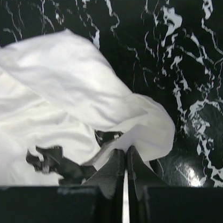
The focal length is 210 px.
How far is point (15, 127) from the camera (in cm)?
36.6
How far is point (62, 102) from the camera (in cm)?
33.8
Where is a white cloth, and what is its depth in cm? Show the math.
Position in the image: (62, 83)
Opposite edges: (40, 36), (68, 158)
Size in the image = √((68 - 40)² + (158 - 36)²) = 125 px
Real size ≈ 21.2 cm
Distance from the camera = focal length · real size / size in the image = 210 · 21.2 / 125 = 35.6 cm
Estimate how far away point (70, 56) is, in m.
0.34
